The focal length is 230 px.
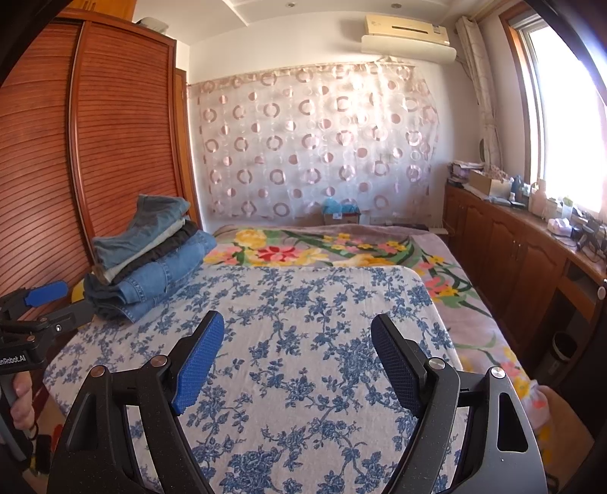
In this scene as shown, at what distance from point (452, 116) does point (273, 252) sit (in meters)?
2.003

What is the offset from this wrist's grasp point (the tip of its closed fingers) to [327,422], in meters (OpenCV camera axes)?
(0.032, 0.144, 0.069)

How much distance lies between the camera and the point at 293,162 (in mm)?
1999

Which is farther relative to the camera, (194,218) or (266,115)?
(194,218)

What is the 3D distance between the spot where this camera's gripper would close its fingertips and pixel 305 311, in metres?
0.258

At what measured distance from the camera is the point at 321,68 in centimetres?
158.4

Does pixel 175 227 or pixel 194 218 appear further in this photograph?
pixel 194 218

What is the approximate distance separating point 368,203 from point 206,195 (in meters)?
1.603

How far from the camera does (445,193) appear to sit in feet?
5.999

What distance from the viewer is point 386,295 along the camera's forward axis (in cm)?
39.4

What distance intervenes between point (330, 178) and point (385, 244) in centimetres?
101.7

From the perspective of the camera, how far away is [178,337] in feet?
1.076

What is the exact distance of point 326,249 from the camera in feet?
4.043

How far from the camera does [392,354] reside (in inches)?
3.33

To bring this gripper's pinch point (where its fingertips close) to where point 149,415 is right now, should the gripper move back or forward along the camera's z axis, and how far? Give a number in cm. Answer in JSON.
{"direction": "back", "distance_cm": 8.5}

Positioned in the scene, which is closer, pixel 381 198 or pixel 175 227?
pixel 175 227

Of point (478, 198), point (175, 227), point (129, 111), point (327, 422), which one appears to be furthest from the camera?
point (478, 198)

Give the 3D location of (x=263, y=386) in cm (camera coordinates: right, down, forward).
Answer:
(-4.1, 16.3, 24.9)

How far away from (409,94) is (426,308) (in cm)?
203.8

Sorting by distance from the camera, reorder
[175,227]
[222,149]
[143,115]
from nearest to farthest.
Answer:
1. [175,227]
2. [143,115]
3. [222,149]

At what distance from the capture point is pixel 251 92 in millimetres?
1762

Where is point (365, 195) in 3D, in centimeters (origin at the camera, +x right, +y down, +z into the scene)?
(62.0, -50.8, 201.1)

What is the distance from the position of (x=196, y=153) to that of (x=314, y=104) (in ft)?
4.096

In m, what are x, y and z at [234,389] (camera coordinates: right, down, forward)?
(-0.076, 0.168, 0.244)

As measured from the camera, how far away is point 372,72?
1.518 metres

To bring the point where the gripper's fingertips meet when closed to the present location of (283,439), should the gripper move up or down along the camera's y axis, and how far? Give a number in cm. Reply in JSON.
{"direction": "down", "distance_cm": 15.5}

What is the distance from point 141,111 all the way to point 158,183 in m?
0.420
